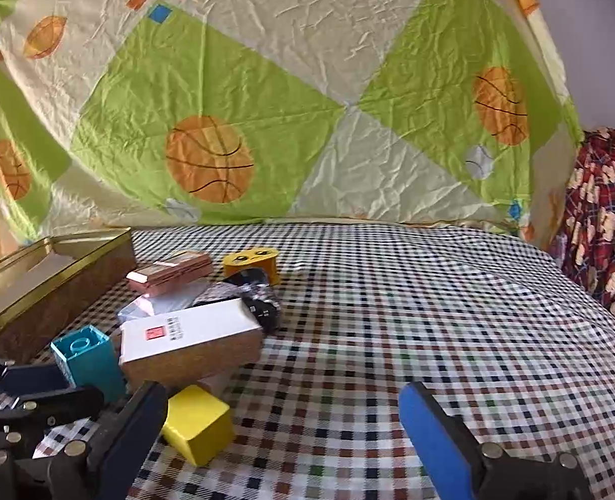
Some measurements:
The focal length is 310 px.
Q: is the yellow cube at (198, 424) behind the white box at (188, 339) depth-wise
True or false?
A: False.
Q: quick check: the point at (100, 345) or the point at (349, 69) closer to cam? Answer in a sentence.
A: Between the point at (100, 345) and the point at (349, 69), the one more in the foreground is the point at (100, 345).
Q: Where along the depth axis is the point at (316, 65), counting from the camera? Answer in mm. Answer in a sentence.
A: From the lens, the point at (316, 65) is about 451 mm away.
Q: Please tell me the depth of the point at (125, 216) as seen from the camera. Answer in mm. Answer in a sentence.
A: The camera's distance to the point at (125, 216) comes out to 547 mm.
